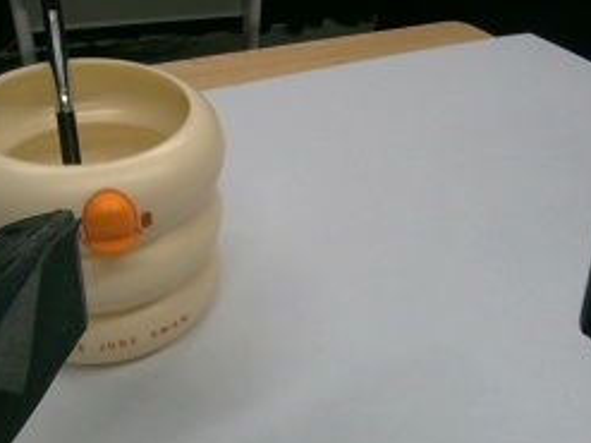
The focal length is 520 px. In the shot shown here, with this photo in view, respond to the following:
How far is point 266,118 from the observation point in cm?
39.2

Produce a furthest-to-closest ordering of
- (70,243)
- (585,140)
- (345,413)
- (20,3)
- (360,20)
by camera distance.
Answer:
(360,20) → (20,3) → (585,140) → (345,413) → (70,243)

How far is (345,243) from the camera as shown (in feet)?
0.977

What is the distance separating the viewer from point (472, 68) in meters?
0.519

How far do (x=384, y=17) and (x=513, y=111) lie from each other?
4.026 feet

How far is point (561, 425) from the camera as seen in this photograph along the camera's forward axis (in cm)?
22.7

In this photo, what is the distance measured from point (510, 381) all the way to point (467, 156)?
0.192 metres

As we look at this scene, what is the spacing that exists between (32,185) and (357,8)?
2.533 m

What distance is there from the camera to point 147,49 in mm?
2023

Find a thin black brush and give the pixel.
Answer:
[61,73]

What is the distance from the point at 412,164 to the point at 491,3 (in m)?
1.190

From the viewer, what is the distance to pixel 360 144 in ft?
1.244

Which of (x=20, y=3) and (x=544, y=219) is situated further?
(x=20, y=3)

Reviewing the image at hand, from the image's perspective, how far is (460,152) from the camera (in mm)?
391

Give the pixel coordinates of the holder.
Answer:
(80,207)

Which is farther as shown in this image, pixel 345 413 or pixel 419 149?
pixel 419 149

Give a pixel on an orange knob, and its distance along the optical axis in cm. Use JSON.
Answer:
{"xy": [111, 219], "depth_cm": 16.1}

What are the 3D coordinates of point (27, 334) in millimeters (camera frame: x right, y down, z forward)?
(-37, 16, 71)

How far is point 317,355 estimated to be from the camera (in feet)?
0.778

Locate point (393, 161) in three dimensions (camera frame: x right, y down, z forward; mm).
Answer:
(69, -42, 368)
